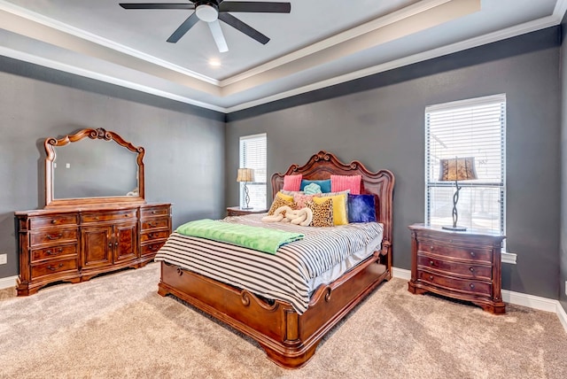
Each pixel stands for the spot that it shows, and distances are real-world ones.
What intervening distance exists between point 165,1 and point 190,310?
313 cm

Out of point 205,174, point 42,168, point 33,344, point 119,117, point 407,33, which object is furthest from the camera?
point 205,174

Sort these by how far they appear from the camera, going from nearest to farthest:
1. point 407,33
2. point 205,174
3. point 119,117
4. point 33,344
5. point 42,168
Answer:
point 33,344 < point 407,33 < point 42,168 < point 119,117 < point 205,174

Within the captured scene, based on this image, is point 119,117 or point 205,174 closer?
point 119,117

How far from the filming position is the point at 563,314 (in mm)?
2350

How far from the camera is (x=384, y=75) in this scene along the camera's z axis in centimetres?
368

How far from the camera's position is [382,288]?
3.19 meters

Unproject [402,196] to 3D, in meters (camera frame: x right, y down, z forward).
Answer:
(1.56, 0.09, 3.53)

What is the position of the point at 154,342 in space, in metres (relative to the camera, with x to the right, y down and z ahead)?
(-1.01, 1.19, 2.10)

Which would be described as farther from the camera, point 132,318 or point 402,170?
point 402,170

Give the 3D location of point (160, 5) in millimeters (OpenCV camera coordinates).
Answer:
(-1047, -1569, 2297)

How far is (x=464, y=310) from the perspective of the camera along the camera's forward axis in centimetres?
261

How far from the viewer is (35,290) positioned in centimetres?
306

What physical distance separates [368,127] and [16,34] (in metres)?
4.20

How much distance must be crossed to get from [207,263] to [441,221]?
277 cm

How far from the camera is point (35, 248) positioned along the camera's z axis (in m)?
3.09

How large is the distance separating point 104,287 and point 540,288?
4.72 m

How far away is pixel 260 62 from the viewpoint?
4113 mm

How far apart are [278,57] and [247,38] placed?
2.18 feet

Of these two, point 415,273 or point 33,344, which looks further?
point 415,273

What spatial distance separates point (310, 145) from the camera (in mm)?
4488

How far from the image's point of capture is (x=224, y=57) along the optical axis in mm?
3908

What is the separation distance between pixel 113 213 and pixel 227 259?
231 cm
